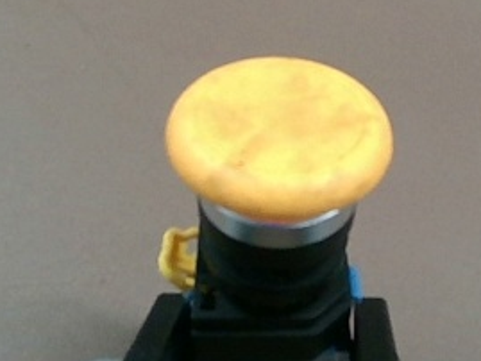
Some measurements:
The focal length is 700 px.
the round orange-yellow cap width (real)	1.5 inches
